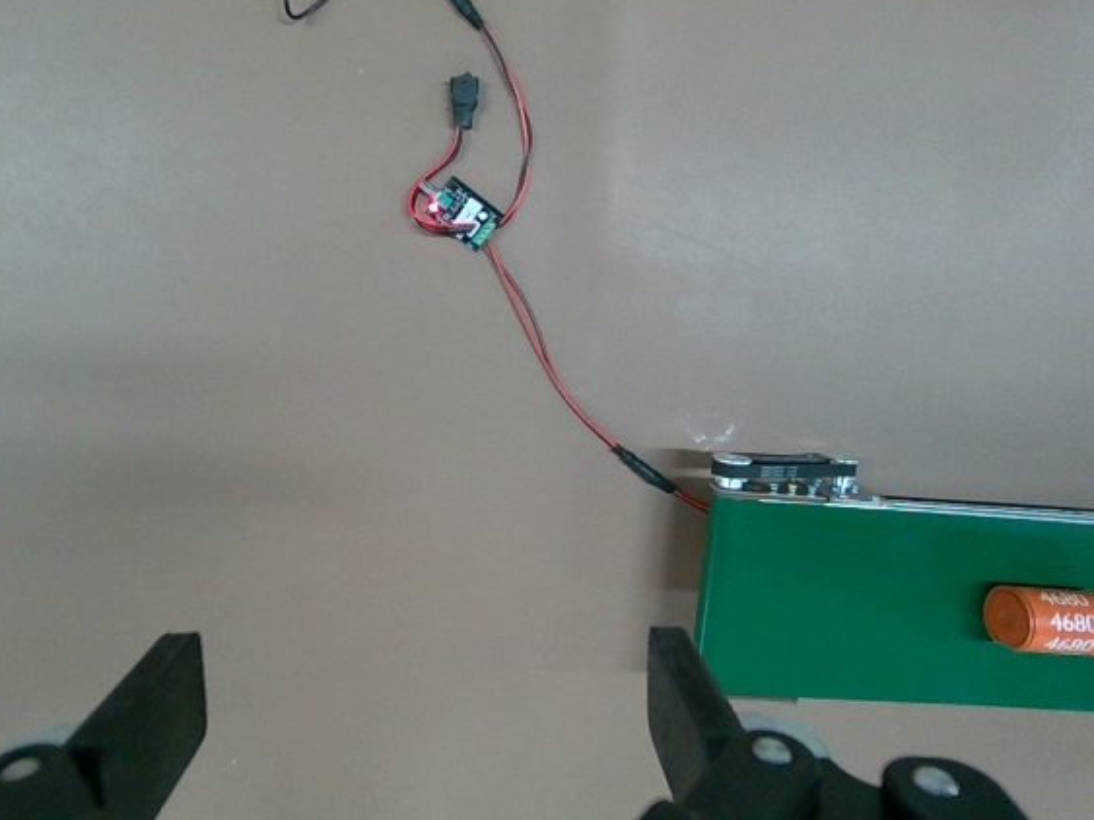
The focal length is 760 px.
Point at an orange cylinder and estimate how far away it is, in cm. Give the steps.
Pixel: (1040, 616)
Edge pixels: (1036, 653), (1039, 587)
Size in pixels = √((1039 - 1036)² + (653 - 587)²) = 66 px
True size ≈ 4.5 cm
Depth = focal length · true size / size in pixels = 760 · 4.5 / 66 = 51.8 cm
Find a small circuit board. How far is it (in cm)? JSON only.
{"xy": [469, 212], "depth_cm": 56.3}
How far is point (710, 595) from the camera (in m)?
0.550
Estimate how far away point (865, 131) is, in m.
0.579
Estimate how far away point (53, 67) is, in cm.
54.6
